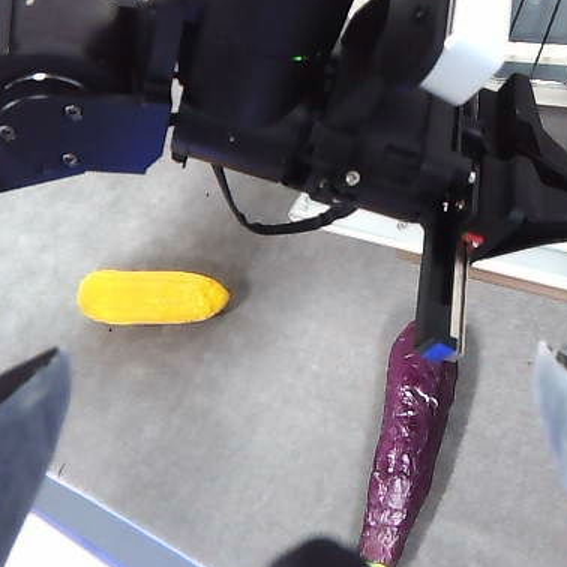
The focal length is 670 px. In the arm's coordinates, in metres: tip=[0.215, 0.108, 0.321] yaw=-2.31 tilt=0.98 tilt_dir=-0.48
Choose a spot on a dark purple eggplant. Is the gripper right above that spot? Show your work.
Dark purple eggplant: pixel (413, 449)
Spot straight below the gripper: (498, 560)
Error right in the image ≈ -0.035 m
Error up in the image ≈ 0.053 m
Image right, in the arm's axes = (cos(yaw), sin(yaw)) = (cos(-2.31), sin(-2.31)) = (-0.674, -0.739)
Image up, in the arm's axes = (-sin(yaw), cos(yaw)) = (0.739, -0.674)
Move = error right × image right + error up × image up = -0.035 × (-0.674, -0.739) + 0.053 × (0.739, -0.674) = (0.063, -0.010) m
Target = tip + move = (0.215, 0.108) + (0.063, -0.010) = (0.278, 0.098) m
Length of the move = √(0.063² + (-0.010)²) = 0.064 m
Lined up (within 0.02 m)? 0.064 ≥ 0.02, so no
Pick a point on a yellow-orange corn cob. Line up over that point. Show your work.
Yellow-orange corn cob: pixel (153, 297)
Spot straight below the gripper: (498, 560)
Error right in the image ≈ -0.225 m
Error up in the image ≈ 0.181 m
Image right, in the arm's axes = (cos(yaw), sin(yaw)) = (cos(-2.31), sin(-2.31)) = (-0.674, -0.739)
Image up, in the arm's axes = (-sin(yaw), cos(yaw)) = (0.739, -0.674)
Move = error right × image right + error up × image up = -0.225 × (-0.674, -0.739) + 0.181 × (0.739, -0.674) = (0.285, 0.044) m
Target = tip + move = (0.215, 0.108) + (0.285, 0.044) = (0.500, 0.152) m
Length of the move = √(0.285² + 0.044²) = 0.288 m
Lined up already (within 0.02 m)? 0.288 ≥ 0.02, so no
